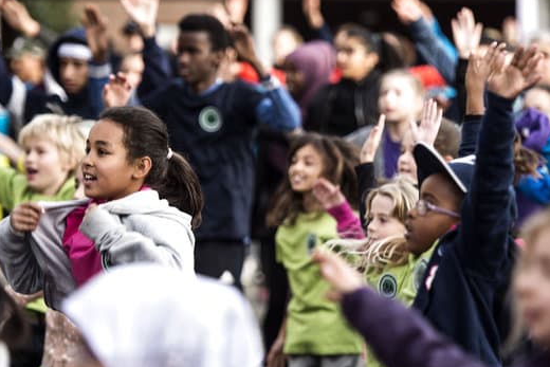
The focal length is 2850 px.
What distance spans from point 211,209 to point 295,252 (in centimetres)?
127

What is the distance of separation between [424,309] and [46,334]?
11.1 feet

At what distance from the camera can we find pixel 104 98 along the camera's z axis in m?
15.4

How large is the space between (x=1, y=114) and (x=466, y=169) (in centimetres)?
1284

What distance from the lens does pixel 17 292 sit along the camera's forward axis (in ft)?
37.9

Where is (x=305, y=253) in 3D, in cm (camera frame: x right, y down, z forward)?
(16, 37, 1529)

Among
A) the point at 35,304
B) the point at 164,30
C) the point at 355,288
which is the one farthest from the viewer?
the point at 164,30

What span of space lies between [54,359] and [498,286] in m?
2.87

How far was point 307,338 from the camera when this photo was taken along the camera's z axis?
1469 centimetres

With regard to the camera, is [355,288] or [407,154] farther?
[407,154]

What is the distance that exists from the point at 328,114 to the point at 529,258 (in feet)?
47.8

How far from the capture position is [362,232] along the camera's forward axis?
577 inches

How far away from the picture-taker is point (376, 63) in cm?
2119

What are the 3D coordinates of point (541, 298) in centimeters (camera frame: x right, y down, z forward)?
(57, 25, 612)

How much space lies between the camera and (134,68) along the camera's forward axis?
22.6 metres

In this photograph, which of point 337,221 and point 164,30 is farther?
point 164,30

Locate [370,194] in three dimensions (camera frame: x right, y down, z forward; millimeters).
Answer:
(437, 48, 12995)

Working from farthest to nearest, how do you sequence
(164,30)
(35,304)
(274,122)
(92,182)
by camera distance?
1. (164,30)
2. (274,122)
3. (35,304)
4. (92,182)

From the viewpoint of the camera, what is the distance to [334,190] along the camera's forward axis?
1483 cm

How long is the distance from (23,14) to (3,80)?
264 cm

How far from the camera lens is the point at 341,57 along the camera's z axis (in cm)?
2066

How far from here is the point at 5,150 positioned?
1780 cm

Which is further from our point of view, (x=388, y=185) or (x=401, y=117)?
(x=401, y=117)
